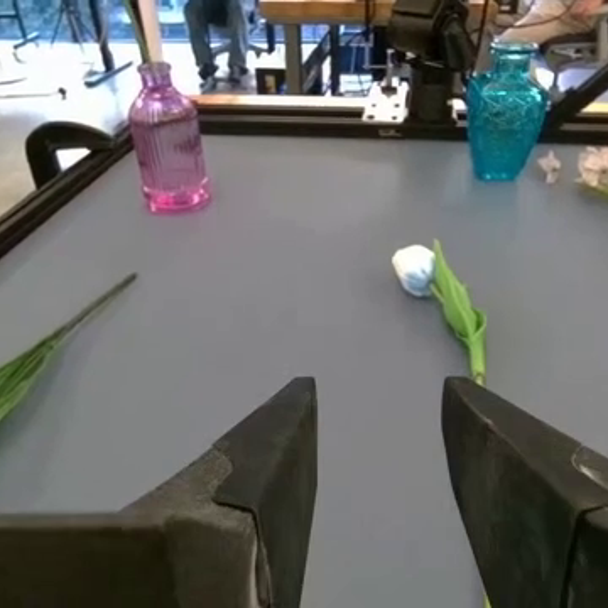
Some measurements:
Operator: Which side of the frame, right or left, holds the blue vase?
Robot: Right
Operator: If the robot shifts sideways to the camera's left, does it go away from or toward the blue vase?
Robot: Away from
